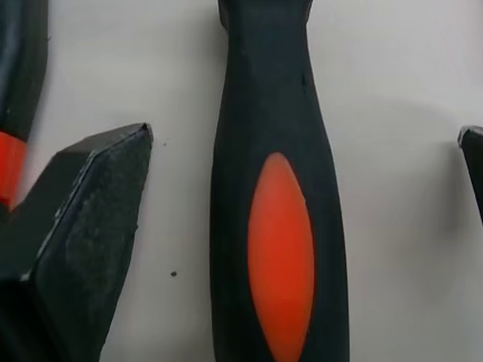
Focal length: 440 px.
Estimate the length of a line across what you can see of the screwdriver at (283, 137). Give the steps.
Physical size ≈ 2.3 cm
Endpoints: (215, 140), (326, 136)
Size in the image = √((326 − 215)² + (140 − 136)²) = 111 px
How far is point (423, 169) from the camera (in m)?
0.103
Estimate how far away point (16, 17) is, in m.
0.101
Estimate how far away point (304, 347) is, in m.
0.075
